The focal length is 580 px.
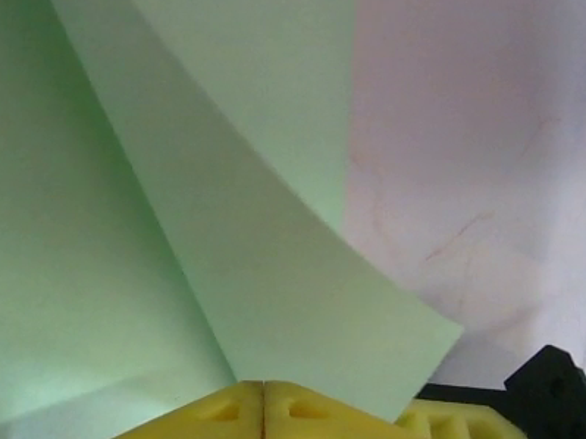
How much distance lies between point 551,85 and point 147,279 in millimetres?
186

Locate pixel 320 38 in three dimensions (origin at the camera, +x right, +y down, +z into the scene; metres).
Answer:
(0.006, -0.039, 0.125)

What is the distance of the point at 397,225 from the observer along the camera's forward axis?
0.574 ft

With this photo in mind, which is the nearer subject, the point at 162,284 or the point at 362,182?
the point at 162,284

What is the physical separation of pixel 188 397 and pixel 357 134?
0.245 feet

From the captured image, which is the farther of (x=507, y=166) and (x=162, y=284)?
(x=507, y=166)

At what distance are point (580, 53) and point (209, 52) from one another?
0.642 feet

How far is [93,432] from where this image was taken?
113 mm

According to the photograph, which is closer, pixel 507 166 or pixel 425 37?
pixel 425 37

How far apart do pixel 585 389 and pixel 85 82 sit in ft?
0.570

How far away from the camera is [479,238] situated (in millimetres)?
225

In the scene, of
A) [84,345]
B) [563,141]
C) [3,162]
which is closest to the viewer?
[3,162]

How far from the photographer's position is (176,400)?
128mm

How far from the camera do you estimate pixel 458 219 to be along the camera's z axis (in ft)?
0.674

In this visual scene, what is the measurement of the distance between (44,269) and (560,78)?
0.214 m

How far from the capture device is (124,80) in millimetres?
91

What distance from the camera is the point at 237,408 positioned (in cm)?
8.2

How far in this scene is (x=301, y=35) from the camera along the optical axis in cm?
12.0

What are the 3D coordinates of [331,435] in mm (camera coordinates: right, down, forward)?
(5, 27, 74)

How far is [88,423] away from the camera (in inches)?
4.39

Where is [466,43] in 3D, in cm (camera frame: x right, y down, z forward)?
(5.1, -5.2, 17.1)

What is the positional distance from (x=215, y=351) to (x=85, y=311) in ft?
0.125

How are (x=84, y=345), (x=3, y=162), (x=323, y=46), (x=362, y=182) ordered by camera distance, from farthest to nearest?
(x=362, y=182)
(x=323, y=46)
(x=84, y=345)
(x=3, y=162)
